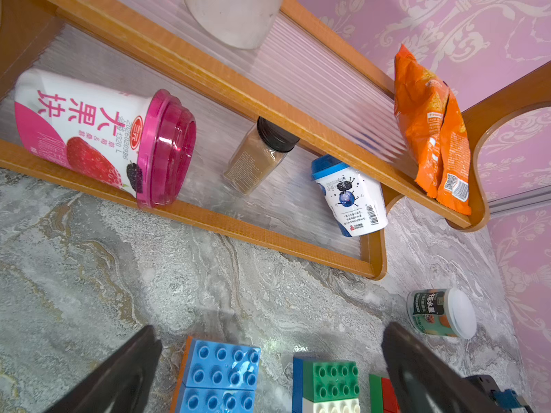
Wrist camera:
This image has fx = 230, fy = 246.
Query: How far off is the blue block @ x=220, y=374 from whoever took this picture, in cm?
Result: About 20.0 centimeters from the camera.
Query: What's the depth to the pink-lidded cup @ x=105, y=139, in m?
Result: Around 0.171 meters.
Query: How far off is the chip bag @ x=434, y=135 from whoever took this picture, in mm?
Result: The depth is 207 millimeters.
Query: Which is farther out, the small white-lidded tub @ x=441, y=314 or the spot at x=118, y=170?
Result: I think the small white-lidded tub @ x=441, y=314.
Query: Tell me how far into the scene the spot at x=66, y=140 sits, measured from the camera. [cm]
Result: Somewhere near 17.1 centimeters.
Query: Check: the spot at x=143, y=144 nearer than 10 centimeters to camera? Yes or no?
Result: No.
